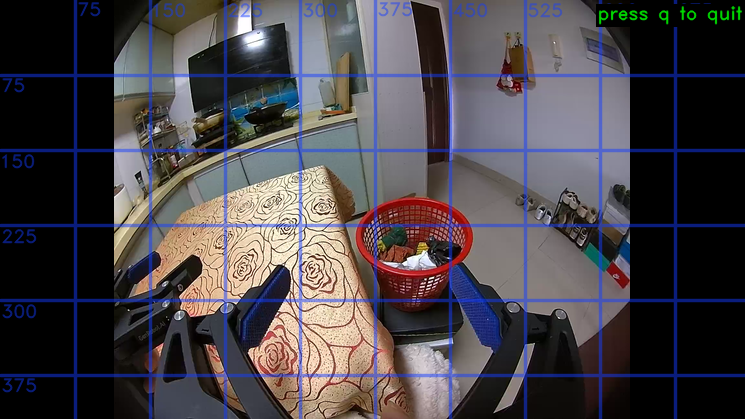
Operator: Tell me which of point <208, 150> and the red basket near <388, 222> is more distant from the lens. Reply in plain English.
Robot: Of point <208, 150> and the red basket near <388, 222>, the one sitting further away is point <208, 150>.
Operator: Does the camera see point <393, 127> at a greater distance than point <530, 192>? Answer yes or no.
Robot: no
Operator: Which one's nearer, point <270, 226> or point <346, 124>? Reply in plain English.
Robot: When point <270, 226> and point <346, 124> are compared by distance to the camera, the closer is point <270, 226>.
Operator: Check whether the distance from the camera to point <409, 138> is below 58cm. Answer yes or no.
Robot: no
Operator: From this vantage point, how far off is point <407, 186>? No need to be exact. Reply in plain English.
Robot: The z-distance from the camera to point <407, 186> is 120cm.
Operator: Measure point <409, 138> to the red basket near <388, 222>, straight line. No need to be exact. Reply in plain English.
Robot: Straight-line distance, point <409, 138> to the red basket near <388, 222>: 77cm.
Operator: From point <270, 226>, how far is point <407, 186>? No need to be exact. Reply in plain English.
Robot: A string stretched from point <270, 226> to point <407, 186> would measure 94cm.
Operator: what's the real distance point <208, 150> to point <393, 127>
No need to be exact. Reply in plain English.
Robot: The vector from point <208, 150> to point <393, 127> has a length of 123cm.
